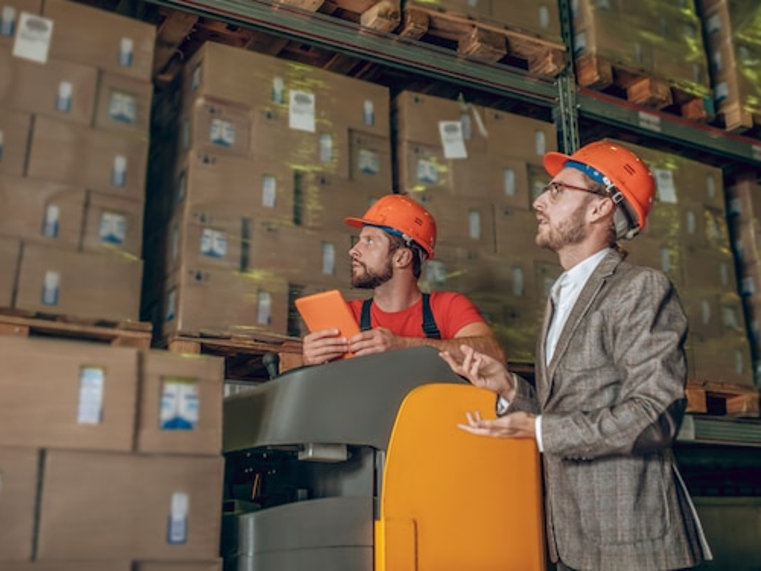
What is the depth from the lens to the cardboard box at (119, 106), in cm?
355.3
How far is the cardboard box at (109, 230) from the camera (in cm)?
339.6
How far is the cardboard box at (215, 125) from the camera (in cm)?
379.3
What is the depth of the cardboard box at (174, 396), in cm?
280.9
